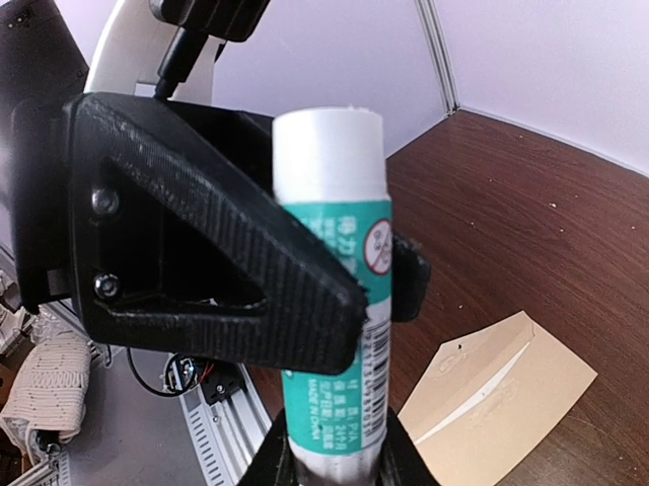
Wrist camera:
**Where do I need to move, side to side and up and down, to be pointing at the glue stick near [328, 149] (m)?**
0.002 metres to the left, 0.078 metres up

